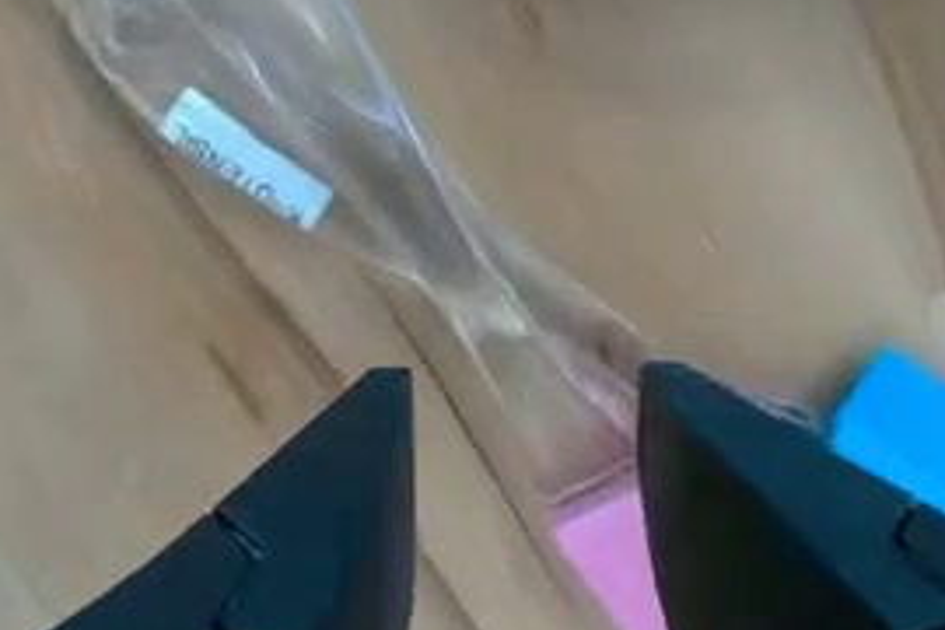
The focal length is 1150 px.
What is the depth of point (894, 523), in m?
0.074
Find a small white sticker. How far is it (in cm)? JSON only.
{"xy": [201, 127], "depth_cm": 15.5}
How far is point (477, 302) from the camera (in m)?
0.157
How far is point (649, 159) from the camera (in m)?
0.152
